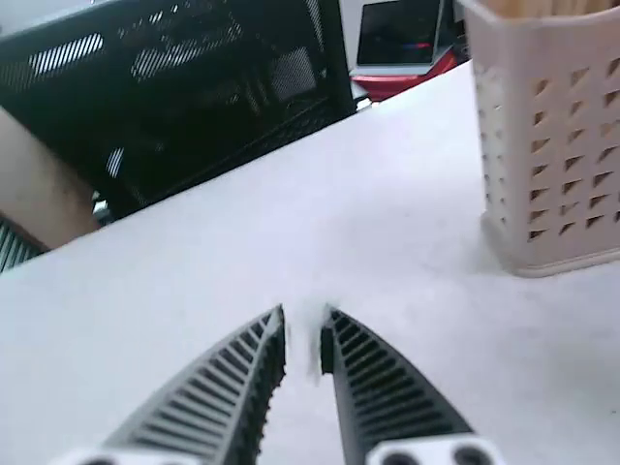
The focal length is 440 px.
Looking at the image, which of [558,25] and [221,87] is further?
[221,87]

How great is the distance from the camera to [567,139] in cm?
21.2

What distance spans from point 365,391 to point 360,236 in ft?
0.826

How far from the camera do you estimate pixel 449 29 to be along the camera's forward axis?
1.245m

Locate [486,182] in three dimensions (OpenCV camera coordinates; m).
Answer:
(0.117, -0.034, 0.290)

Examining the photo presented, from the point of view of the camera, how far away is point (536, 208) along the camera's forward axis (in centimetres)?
24.3

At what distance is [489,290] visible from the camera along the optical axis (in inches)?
10.74

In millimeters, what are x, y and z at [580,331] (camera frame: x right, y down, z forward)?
(145, 53, 236)

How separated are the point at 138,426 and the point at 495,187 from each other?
0.810 ft

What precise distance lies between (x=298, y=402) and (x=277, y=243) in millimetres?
147

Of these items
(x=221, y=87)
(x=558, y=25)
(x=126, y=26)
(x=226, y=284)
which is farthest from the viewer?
(x=221, y=87)

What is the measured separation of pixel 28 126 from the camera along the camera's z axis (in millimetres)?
547

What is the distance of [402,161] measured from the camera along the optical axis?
1.324 ft

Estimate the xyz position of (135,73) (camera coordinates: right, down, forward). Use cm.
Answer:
(-20.6, -18.9, 51.7)

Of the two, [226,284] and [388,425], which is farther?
[226,284]

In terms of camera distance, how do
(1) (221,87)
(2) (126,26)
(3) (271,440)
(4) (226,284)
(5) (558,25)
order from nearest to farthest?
1. (5) (558,25)
2. (3) (271,440)
3. (4) (226,284)
4. (2) (126,26)
5. (1) (221,87)

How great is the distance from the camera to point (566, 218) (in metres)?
0.248

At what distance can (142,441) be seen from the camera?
0.262ft

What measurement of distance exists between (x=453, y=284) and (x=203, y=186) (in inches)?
11.69

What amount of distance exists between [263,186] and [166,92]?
217mm

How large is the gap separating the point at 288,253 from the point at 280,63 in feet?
1.172

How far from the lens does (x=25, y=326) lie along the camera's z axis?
15.31 inches

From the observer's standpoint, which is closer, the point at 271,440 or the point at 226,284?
the point at 271,440
